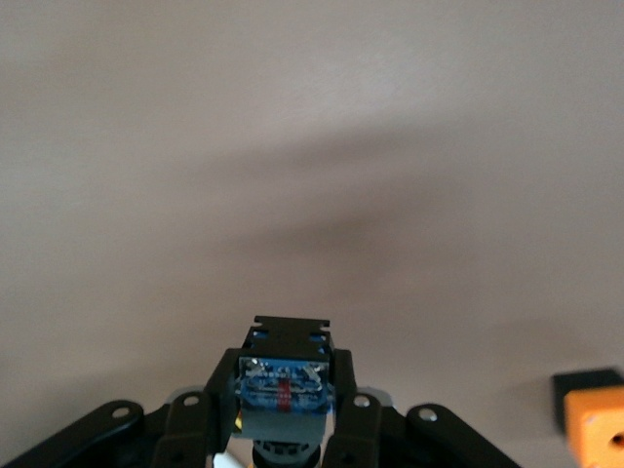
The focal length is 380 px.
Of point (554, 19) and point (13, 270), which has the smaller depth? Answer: Point (554, 19) is the nearer one.
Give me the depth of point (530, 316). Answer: I'd say 16.6in.
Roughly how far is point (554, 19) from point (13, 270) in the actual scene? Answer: Best guess: 25.3in.
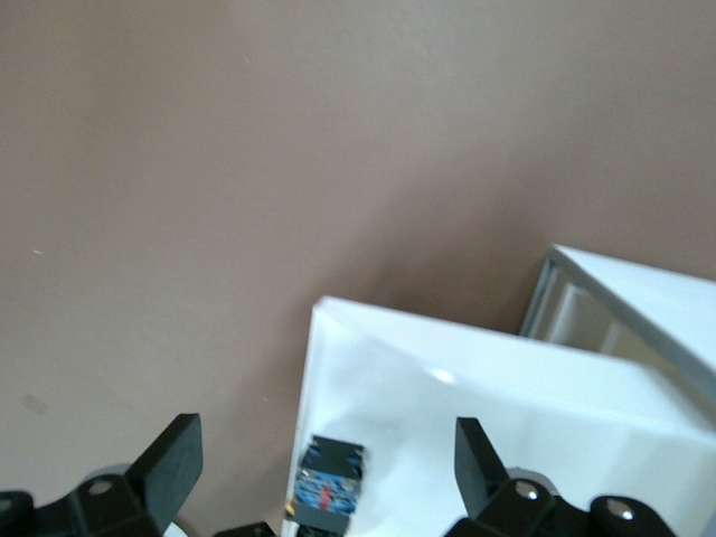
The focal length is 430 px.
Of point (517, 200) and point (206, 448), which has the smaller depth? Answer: Point (517, 200) is the nearer one.
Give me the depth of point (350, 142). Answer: I'd say 15.9in.
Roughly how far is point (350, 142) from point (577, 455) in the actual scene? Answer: Best guess: 12.2in.
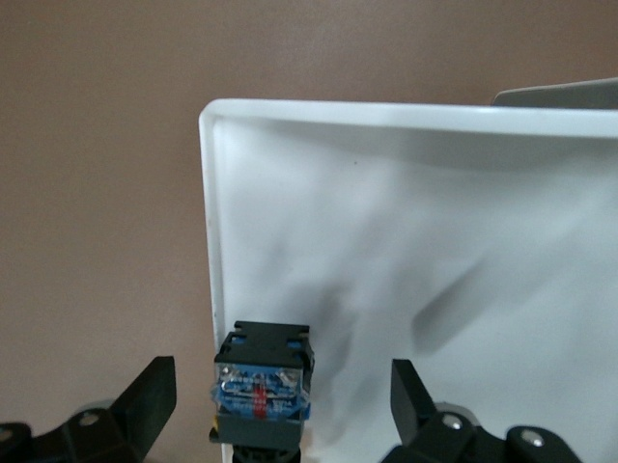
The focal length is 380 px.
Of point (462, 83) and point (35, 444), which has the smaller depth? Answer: Point (35, 444) is the nearer one.
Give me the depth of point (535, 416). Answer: I'd say 6.9in.
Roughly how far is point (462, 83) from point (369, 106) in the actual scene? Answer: Best guess: 10.0in.
